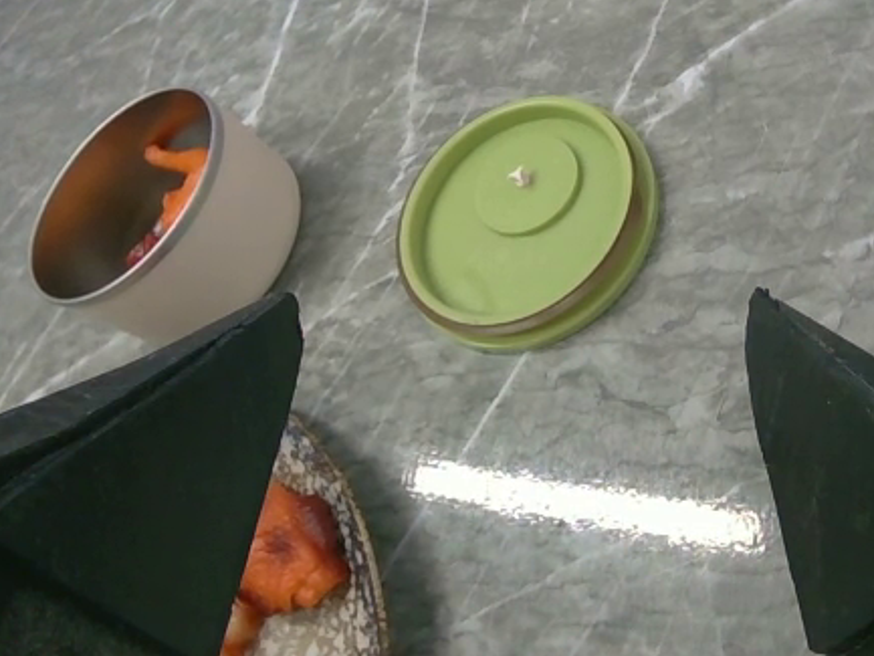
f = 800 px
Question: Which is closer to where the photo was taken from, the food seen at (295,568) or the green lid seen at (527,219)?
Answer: I'd say the food.

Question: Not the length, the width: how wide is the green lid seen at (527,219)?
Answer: Roughly 10.7 cm.

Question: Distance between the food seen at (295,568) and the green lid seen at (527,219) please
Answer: The distance is about 15.0 cm.

